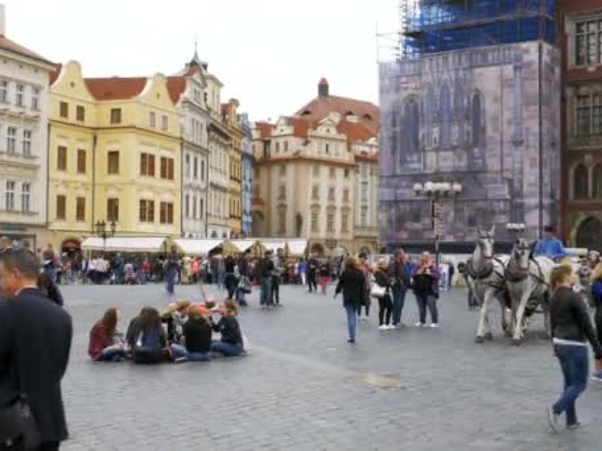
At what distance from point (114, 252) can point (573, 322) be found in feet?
183

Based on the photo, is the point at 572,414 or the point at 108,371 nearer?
the point at 572,414

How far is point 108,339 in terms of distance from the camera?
17430mm

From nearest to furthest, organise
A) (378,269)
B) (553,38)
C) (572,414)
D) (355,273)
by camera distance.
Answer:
(572,414) → (355,273) → (378,269) → (553,38)

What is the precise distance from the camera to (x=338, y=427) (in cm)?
1080

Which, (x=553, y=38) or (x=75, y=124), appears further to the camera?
(x=75, y=124)

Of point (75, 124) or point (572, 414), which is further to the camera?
point (75, 124)

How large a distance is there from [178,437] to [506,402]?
170 inches

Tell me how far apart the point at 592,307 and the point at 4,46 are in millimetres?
43111

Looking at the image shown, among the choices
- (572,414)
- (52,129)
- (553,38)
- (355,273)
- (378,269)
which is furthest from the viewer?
(52,129)

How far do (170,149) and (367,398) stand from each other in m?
66.7

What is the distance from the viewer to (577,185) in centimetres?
5786

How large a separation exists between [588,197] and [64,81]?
35651mm

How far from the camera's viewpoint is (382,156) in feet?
195

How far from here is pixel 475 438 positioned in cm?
1017

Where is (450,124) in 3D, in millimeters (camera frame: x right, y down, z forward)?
(8186, -5519, 57130)

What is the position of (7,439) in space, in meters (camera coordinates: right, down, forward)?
(-1.60, 1.17, 5.80)

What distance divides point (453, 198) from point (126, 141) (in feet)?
88.1

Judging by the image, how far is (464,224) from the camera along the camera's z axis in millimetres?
56172

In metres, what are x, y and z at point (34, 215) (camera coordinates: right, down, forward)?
(-16.81, -0.63, 66.98)

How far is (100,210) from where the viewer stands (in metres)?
73.3

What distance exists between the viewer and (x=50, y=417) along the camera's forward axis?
609cm

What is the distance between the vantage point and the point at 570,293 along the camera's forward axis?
1120 centimetres
